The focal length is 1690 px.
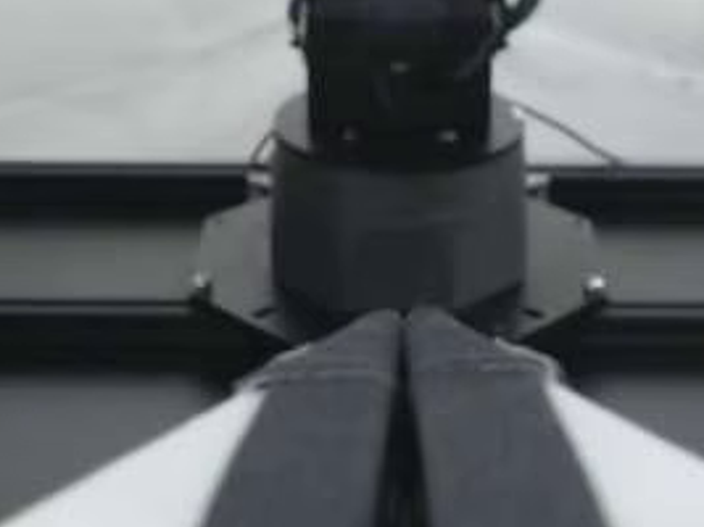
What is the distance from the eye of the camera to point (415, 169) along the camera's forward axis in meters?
0.71

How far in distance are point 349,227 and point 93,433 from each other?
137mm

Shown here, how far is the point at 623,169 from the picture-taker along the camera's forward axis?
0.88 m

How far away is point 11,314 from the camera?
74.8 centimetres

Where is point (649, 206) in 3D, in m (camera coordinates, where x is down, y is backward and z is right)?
(-0.030, -0.877, 0.156)

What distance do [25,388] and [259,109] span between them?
281mm

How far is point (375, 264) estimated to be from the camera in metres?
0.72

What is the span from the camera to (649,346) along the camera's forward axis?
0.76 meters

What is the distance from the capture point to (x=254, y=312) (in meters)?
0.73

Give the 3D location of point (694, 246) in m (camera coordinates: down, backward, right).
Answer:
(-0.009, -0.840, 0.172)

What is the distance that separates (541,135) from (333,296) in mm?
270

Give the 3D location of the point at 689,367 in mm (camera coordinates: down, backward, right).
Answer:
(46, -741, 149)

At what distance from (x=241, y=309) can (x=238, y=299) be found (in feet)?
0.03

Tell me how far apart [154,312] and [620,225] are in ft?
0.84

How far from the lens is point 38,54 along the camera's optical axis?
0.92 metres

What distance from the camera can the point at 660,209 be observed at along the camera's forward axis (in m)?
0.88

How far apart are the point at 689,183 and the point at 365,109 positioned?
241mm

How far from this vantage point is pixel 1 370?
0.74 metres
